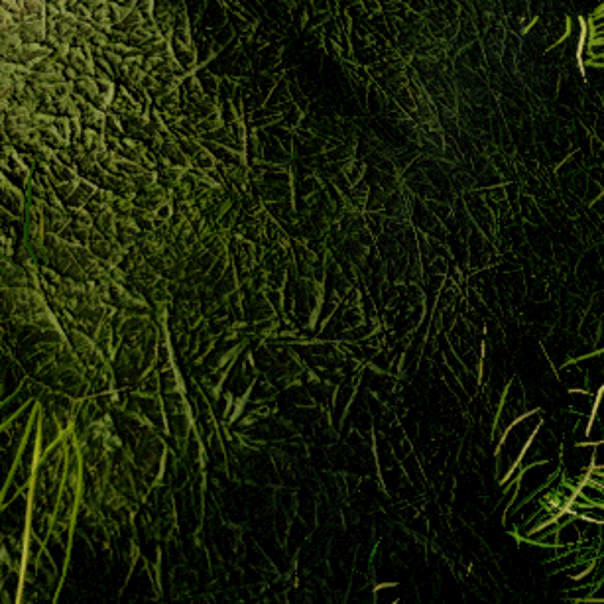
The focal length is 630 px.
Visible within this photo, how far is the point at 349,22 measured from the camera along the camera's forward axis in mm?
1847

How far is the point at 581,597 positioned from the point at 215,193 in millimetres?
1435

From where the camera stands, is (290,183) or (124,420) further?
(290,183)

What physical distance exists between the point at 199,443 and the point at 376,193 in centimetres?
79

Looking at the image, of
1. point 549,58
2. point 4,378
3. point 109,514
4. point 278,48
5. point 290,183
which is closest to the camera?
point 109,514

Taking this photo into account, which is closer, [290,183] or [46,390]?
[46,390]

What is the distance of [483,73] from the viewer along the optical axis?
200 cm

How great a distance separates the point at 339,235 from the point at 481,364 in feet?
1.66

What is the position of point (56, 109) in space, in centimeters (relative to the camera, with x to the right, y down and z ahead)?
(-67, -53, 164)

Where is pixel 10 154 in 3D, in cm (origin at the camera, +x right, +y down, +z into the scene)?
(-77, -39, 161)

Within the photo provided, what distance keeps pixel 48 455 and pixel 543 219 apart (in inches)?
59.6

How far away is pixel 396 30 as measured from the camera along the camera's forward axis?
1.90 m

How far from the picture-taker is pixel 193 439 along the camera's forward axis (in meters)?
1.45

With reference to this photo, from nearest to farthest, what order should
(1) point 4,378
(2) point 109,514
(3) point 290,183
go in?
1. (2) point 109,514
2. (1) point 4,378
3. (3) point 290,183

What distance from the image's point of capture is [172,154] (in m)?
1.61

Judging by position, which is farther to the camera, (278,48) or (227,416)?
(278,48)

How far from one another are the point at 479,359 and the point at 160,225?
916mm

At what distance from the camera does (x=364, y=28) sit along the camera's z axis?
1859 mm

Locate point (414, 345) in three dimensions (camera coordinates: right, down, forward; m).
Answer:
(0.29, 0.10, 1.67)

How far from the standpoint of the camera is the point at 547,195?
6.56 ft

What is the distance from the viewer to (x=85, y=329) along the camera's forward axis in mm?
1484

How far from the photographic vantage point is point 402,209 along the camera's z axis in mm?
1740

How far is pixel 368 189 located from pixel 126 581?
1.06m
